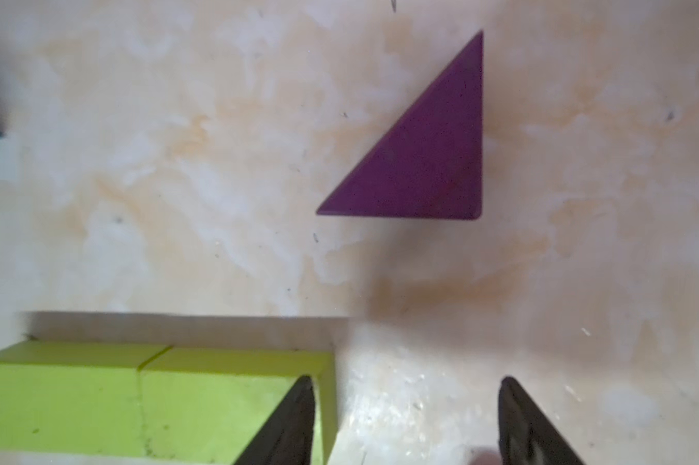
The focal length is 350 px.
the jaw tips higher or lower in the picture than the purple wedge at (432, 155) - Lower.
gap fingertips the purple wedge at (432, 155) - 6.3 cm.
